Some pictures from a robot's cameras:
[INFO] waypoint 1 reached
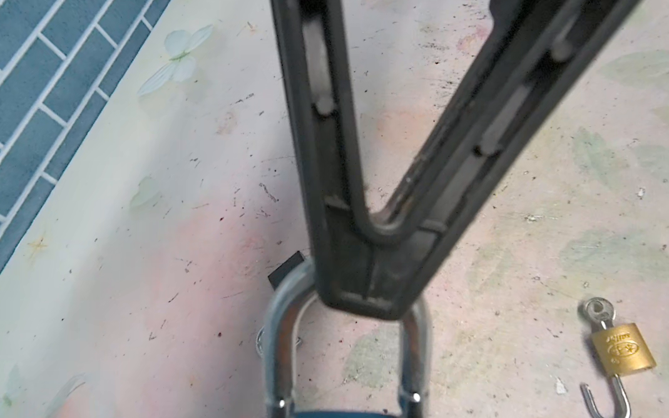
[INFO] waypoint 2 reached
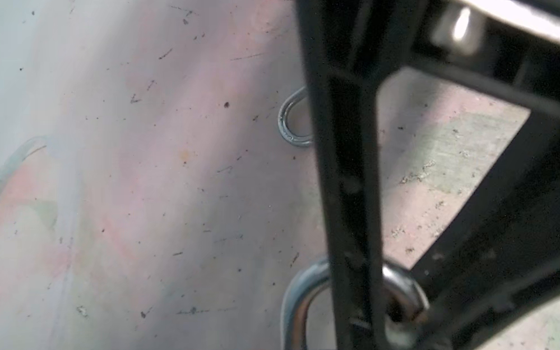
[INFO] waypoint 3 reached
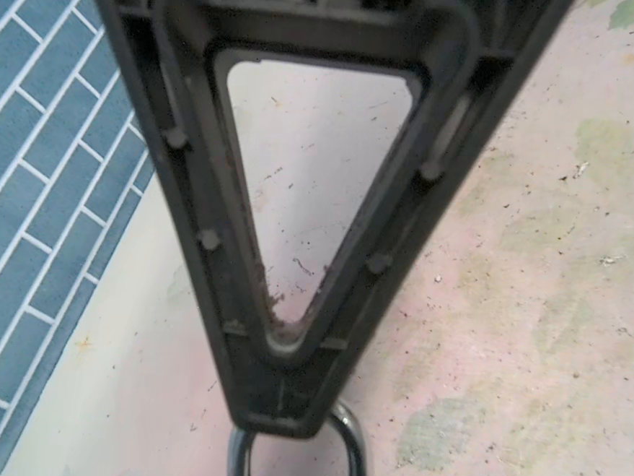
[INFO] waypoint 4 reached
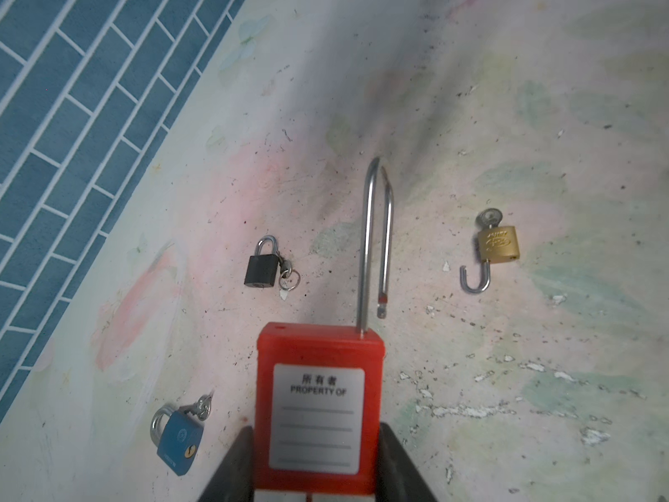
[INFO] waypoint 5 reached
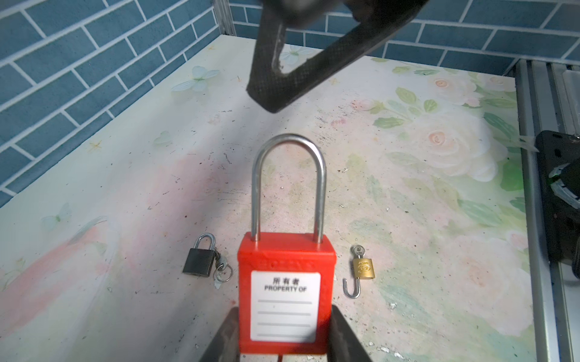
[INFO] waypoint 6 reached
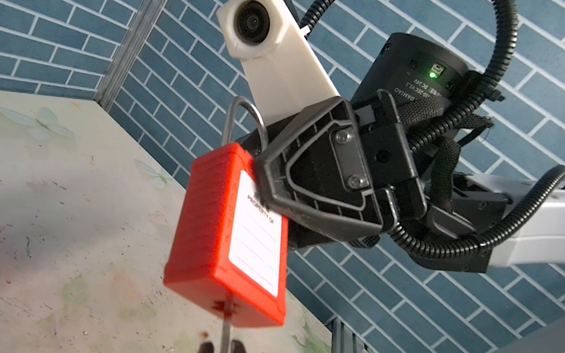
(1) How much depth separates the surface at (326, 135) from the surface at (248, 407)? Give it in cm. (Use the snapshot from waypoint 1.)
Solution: 20.3 centimeters.
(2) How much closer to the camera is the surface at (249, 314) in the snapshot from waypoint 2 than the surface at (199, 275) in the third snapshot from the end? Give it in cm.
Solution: 14.9 centimeters.
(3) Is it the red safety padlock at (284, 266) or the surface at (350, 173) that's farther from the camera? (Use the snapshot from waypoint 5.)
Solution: The surface at (350, 173).
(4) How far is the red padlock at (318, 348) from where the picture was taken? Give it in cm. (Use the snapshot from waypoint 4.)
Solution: 8.0 centimeters.
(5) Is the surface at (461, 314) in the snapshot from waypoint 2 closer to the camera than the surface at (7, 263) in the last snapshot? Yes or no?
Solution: Yes.
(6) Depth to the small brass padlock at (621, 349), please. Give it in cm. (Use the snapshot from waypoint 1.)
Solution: 19.8 centimeters.
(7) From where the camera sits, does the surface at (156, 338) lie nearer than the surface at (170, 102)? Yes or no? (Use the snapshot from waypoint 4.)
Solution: Yes.
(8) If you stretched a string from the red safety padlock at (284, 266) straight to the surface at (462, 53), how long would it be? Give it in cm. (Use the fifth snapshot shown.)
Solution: 62.1 centimeters.
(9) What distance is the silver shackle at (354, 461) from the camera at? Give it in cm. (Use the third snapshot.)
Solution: 9.2 centimeters.
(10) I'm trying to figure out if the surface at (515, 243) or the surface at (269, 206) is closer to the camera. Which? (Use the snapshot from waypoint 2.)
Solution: The surface at (515, 243).
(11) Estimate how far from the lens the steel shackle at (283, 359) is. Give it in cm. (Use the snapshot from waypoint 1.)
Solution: 8.8 centimeters.
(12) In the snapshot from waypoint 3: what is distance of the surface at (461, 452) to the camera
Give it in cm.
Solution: 24.3 centimeters.
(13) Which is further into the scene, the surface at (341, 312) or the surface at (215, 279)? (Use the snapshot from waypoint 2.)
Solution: The surface at (215, 279).
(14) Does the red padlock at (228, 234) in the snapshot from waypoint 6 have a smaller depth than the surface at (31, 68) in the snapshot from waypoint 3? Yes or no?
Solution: Yes.
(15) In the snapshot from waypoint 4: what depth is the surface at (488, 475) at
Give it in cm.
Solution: 15.1 centimeters.
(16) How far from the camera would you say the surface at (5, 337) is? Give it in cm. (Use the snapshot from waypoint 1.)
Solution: 39.8 centimeters.
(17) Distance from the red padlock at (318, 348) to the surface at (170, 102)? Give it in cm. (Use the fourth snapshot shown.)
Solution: 60.9 centimeters.
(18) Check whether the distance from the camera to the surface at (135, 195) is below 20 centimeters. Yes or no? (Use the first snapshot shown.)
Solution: No.
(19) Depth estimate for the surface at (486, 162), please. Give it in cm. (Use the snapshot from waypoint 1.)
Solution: 6.7 centimeters.
